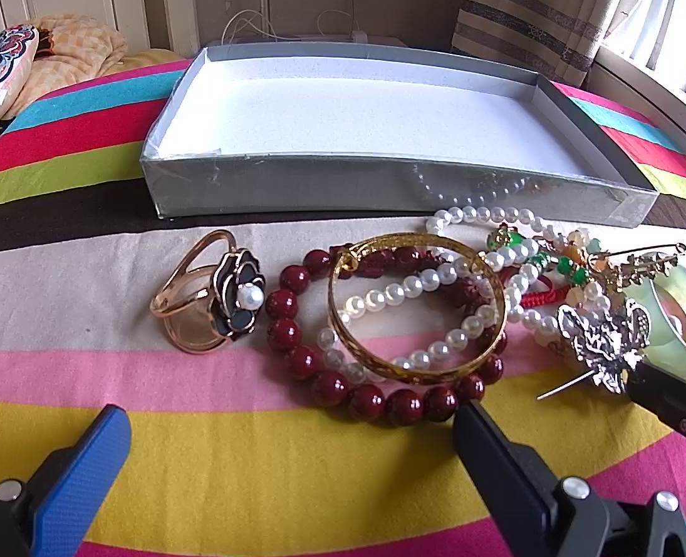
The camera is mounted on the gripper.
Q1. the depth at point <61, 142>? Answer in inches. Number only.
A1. 8.4

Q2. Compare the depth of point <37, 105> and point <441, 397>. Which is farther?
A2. point <37, 105>

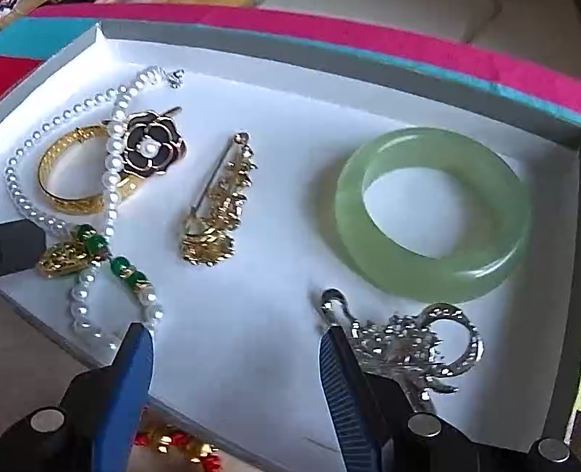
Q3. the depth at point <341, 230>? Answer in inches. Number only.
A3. 6.6

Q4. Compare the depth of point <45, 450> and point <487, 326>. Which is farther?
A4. point <487, 326>

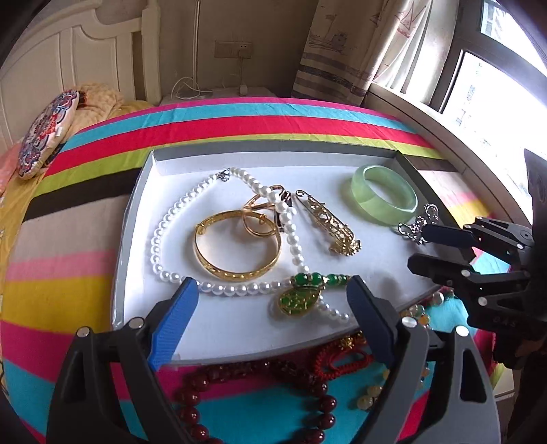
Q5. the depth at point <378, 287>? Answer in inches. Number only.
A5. 5.5

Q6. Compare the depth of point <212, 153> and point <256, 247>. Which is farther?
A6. point <212, 153>

